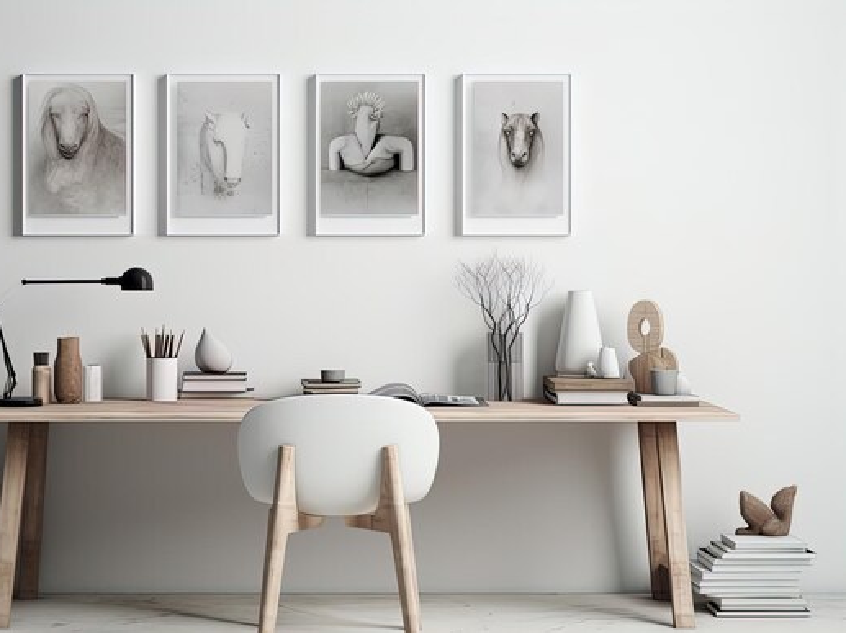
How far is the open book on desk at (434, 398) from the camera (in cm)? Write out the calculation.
Edges: (377, 387), (480, 406)
True size: about 32.9 cm
Size in the image = sqrt((480 - 377)^2 + (406 - 387)^2) = 105 px
Focal length: about 1170 px
Distance = focal length * true size / size in the image = 1170 * 32.9 / 105 = 366.6 cm
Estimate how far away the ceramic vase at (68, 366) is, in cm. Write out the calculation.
Edges: (68, 335), (68, 403)
True size: about 21.9 cm
Size in the image = 403 - 335 = 68 px
Distance = focal length * true size / size in the image = 1170 * 21.9 / 68 = 376.8 cm
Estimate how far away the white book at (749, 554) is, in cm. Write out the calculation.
Edges: (698, 551), (813, 560)
True size: about 36.4 cm
Size in the image = sqrt((813 - 698)^2 + (560 - 551)^2) = 115 px
Distance = focal length * true size / size in the image = 1170 * 36.4 / 115 = 370.3 cm
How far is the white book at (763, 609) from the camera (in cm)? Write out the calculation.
Edges: (705, 607), (809, 607)
True size: about 32.8 cm
Size in the image = 809 - 705 = 104 px
Distance = focal length * true size / size in the image = 1170 * 32.8 / 104 = 369.0 cm
